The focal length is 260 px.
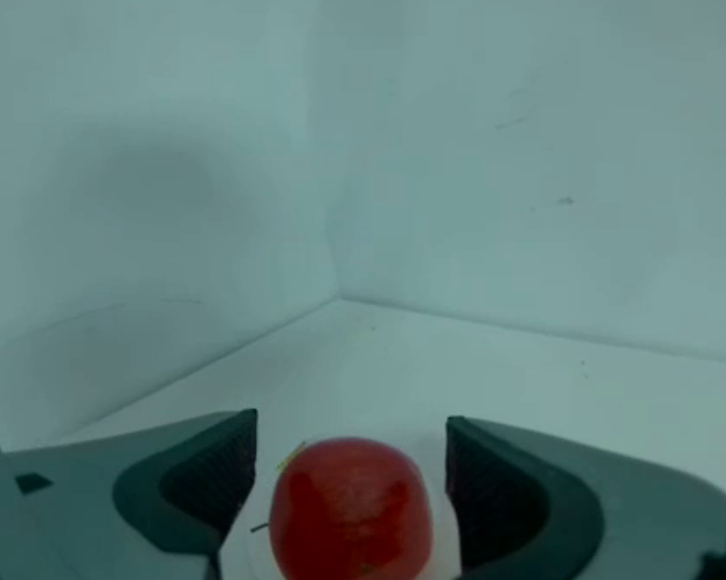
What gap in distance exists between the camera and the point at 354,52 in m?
0.321

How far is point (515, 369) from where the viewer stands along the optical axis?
24.6 cm

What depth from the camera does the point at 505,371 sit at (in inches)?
9.82

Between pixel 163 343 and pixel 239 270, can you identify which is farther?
pixel 239 270

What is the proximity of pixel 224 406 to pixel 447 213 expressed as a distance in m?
0.374

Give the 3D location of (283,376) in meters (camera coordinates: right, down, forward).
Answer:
(-0.103, 0.114, 0.324)

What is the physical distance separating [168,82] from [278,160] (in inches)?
9.45

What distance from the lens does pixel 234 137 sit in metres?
0.389

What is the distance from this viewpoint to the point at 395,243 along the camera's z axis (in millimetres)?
412

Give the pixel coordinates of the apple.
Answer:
[350, 518]

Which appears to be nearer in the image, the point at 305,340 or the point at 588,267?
the point at 588,267

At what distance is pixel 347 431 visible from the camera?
222 millimetres

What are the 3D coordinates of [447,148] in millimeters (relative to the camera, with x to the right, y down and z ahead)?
(106, -174, 292)

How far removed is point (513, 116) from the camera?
0.224m

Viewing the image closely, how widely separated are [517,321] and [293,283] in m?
0.388

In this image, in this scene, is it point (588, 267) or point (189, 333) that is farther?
point (189, 333)

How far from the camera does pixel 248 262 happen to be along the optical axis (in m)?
0.434

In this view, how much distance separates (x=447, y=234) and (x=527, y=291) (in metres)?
0.124
